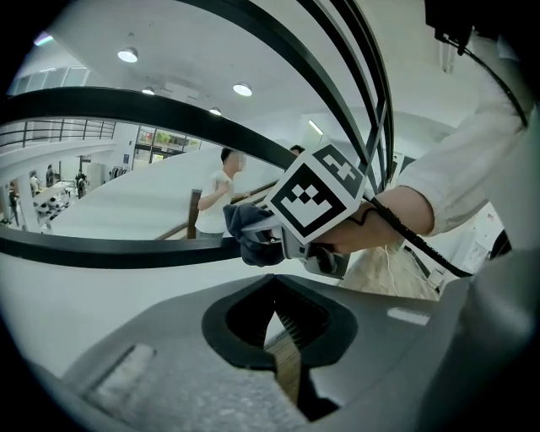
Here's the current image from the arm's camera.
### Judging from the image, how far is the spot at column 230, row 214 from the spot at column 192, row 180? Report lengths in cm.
148.2 centimetres

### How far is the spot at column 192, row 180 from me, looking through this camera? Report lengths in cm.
136.4 centimetres

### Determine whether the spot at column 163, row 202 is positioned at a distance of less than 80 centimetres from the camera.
no

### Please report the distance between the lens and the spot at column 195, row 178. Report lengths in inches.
54.1 inches

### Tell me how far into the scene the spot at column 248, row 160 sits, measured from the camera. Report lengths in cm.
170.4 centimetres

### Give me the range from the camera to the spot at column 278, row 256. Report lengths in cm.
21.7 centimetres

